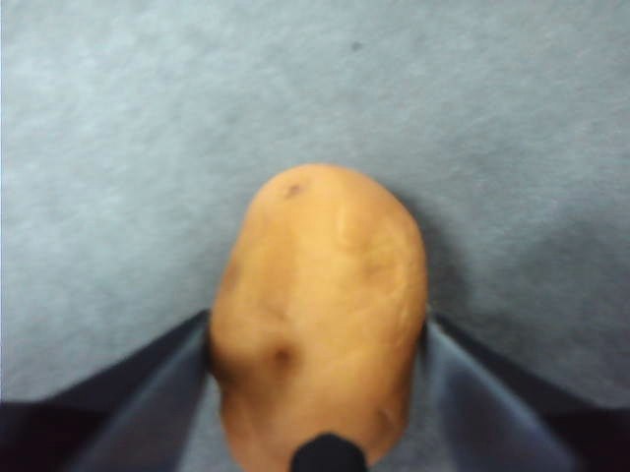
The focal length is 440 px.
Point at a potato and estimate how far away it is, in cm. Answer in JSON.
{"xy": [318, 314], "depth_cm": 9.9}
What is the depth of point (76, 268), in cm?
17.8
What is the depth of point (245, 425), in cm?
10.2
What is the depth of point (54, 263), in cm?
18.0
